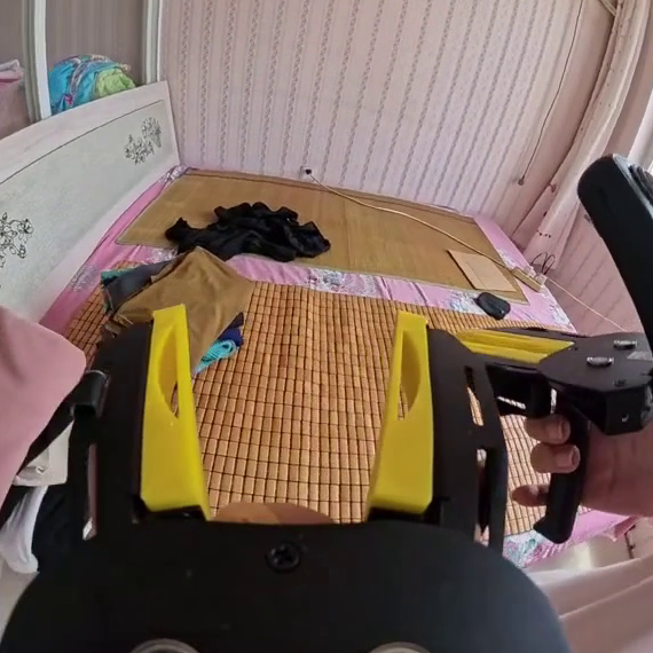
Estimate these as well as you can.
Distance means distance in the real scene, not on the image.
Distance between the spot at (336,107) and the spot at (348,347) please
149.9cm
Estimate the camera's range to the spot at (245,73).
145.6cm
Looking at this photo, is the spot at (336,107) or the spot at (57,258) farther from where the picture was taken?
the spot at (336,107)
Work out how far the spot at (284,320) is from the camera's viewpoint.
104.6cm
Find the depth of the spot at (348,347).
103.1cm
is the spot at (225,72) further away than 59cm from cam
yes
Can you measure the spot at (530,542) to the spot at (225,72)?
246.3cm
